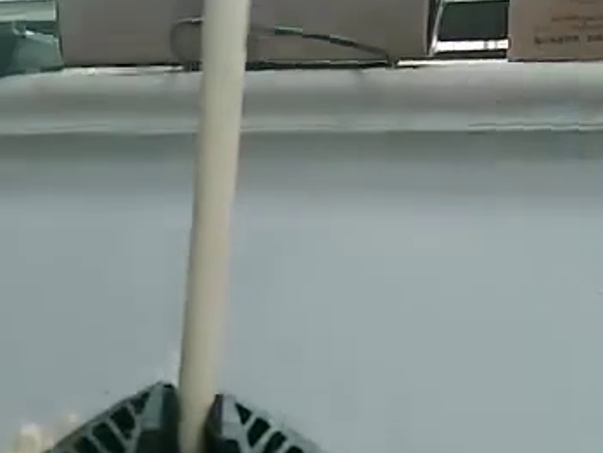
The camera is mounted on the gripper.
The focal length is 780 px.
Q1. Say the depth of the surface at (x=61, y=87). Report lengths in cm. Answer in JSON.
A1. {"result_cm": 38.2}

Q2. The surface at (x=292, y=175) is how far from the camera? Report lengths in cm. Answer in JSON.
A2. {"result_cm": 40.7}

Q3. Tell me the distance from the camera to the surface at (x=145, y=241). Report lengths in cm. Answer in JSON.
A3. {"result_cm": 42.5}

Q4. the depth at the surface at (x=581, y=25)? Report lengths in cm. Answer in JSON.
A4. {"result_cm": 42.6}

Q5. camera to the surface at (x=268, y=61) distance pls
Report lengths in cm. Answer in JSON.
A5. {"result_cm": 37.1}

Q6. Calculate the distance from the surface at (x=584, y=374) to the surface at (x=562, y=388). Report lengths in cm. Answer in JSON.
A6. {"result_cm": 1.3}

